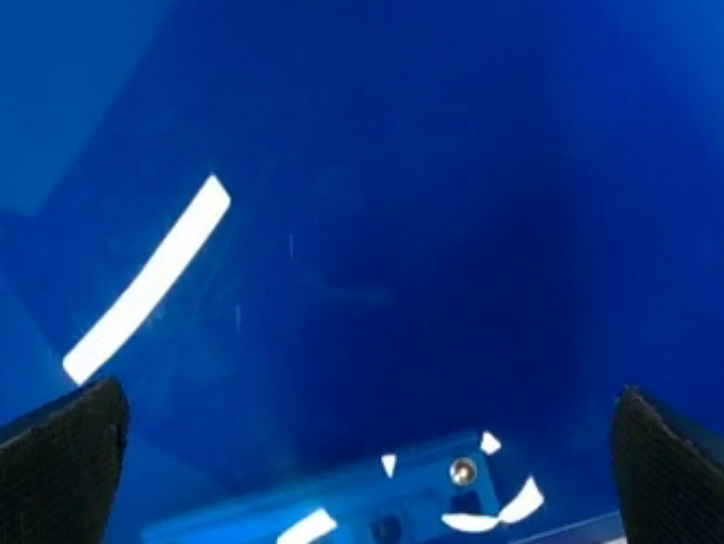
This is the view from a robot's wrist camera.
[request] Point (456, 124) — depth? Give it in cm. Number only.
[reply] 23.8
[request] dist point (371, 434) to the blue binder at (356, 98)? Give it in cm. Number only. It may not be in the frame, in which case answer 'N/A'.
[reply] 9.5
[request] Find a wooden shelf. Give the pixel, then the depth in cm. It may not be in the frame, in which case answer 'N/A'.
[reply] N/A
